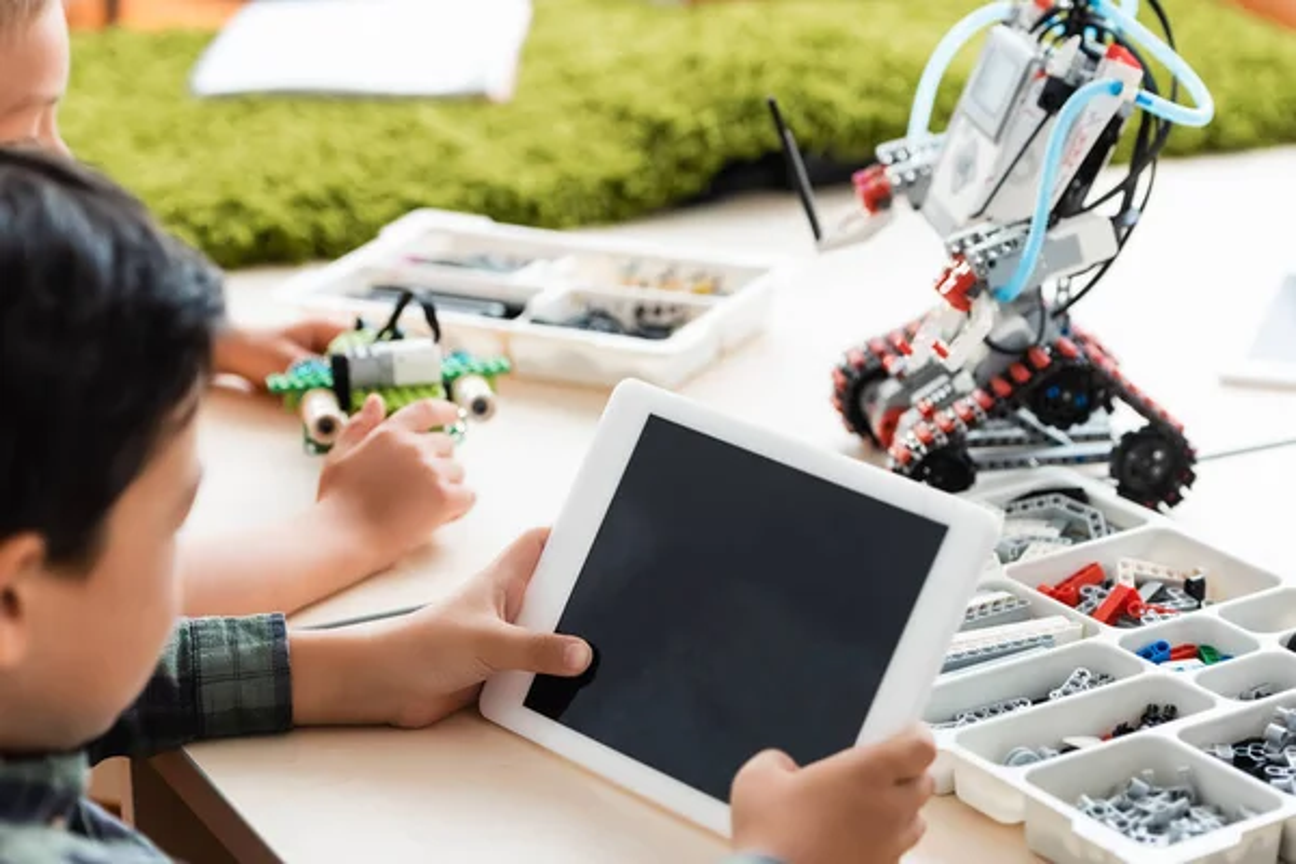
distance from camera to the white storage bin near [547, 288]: 200cm.
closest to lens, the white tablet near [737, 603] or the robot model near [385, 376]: The white tablet.
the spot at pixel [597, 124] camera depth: 245cm.
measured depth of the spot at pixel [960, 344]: 169cm.
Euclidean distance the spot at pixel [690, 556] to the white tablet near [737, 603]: 4cm.
